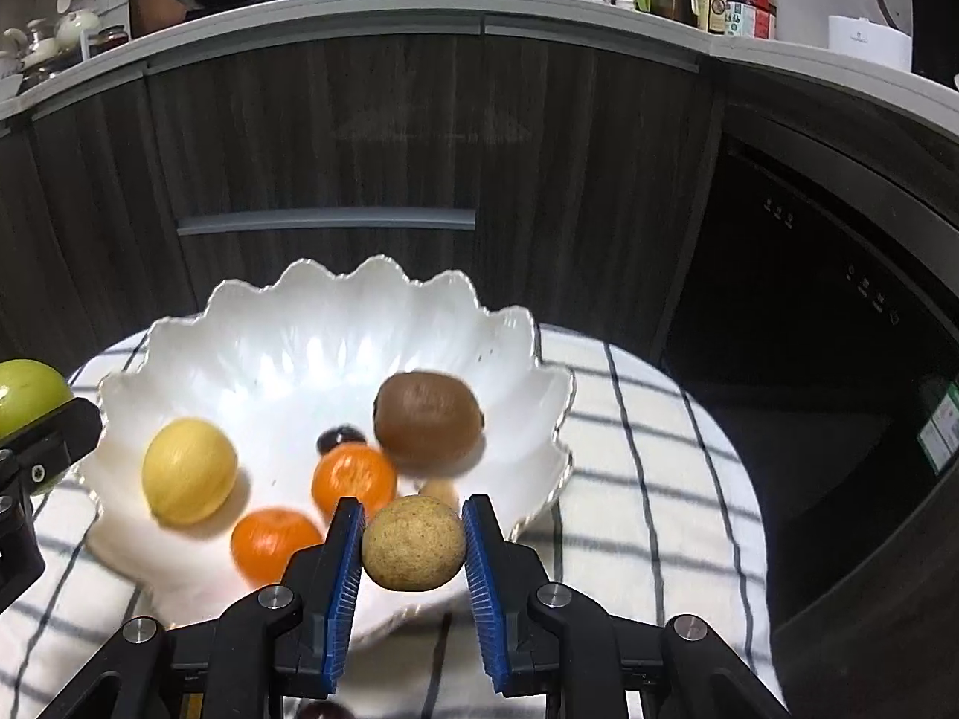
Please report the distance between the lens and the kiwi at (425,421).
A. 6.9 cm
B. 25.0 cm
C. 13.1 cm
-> B
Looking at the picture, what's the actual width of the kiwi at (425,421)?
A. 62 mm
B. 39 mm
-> A
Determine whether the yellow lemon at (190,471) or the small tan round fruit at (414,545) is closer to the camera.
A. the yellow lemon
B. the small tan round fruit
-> B
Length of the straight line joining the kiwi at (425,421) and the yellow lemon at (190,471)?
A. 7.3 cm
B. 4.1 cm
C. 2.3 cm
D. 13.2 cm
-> D
